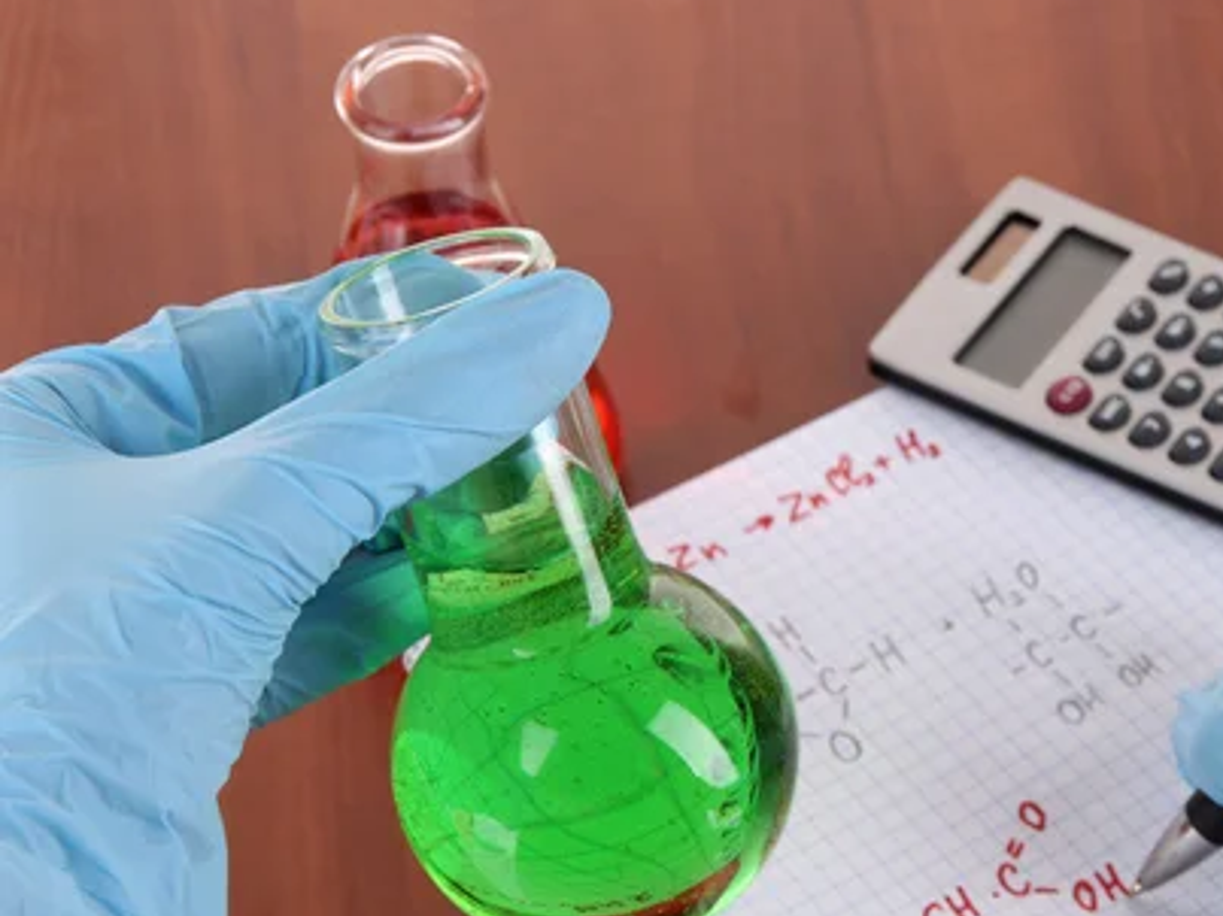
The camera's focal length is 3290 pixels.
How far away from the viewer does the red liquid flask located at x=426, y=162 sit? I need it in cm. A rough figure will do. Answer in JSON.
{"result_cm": 68}
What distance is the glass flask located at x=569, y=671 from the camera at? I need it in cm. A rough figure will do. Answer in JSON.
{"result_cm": 55}
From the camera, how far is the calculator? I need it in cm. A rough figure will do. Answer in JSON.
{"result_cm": 72}
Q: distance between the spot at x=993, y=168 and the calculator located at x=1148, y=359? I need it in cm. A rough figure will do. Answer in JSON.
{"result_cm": 8}
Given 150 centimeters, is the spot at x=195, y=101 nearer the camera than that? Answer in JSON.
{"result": true}
